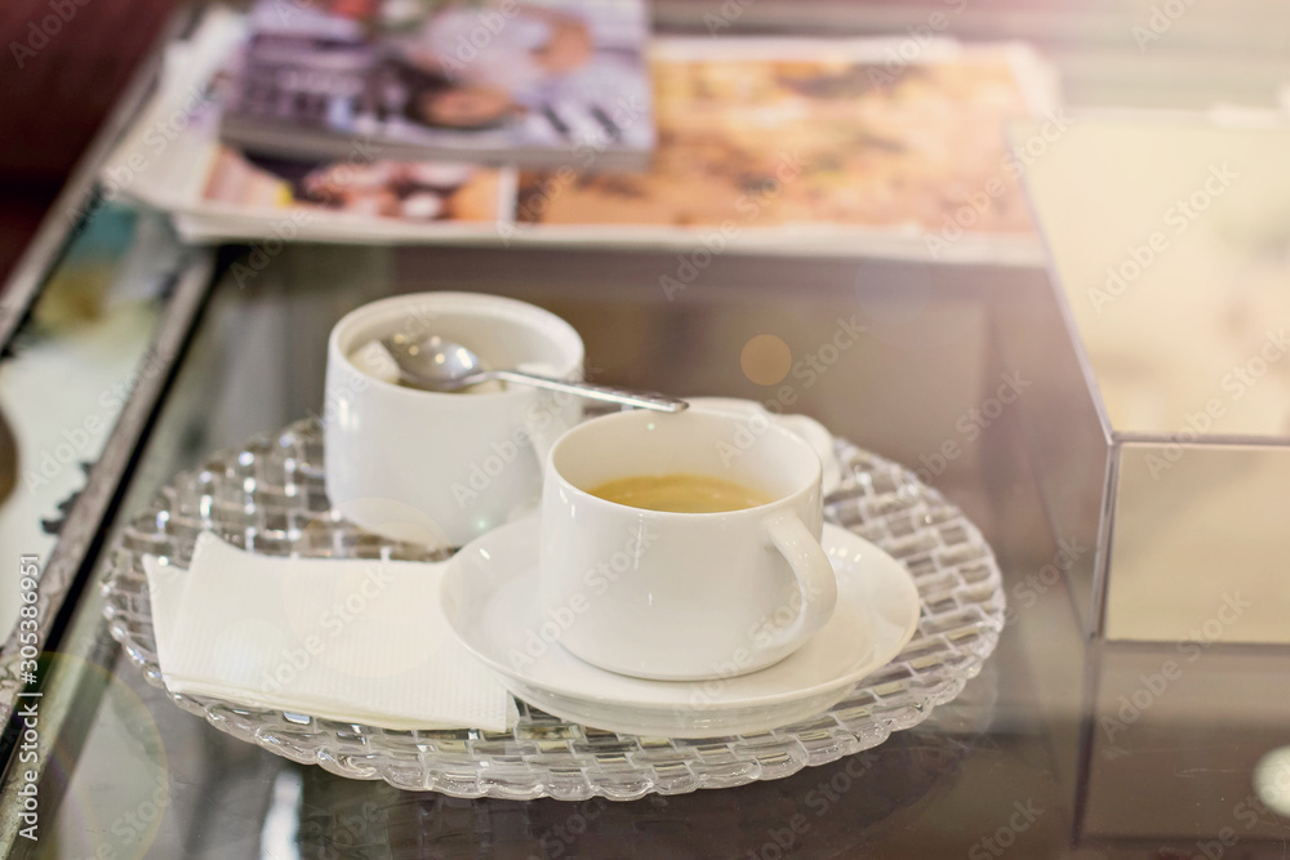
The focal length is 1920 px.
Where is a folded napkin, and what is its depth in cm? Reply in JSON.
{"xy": [319, 640], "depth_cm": 62.4}
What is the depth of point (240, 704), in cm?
59.3
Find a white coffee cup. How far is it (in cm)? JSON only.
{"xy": [684, 556], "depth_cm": 57.6}
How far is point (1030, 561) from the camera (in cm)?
69.4
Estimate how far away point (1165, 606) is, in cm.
64.7
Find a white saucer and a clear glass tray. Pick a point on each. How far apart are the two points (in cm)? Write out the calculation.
White saucer: at (674, 707), depth ~ 57.6 cm
Clear glass tray: at (547, 743), depth ~ 58.9 cm
Gap in the image plane ~ 4.1 cm
Depth gap = 58.9 - 57.6 = 1.3 cm
Distance = sqrt(gap in the image plane**2 + depth gap**2) = sqrt(4.1**2 + 1.3**2) = 4.3 cm
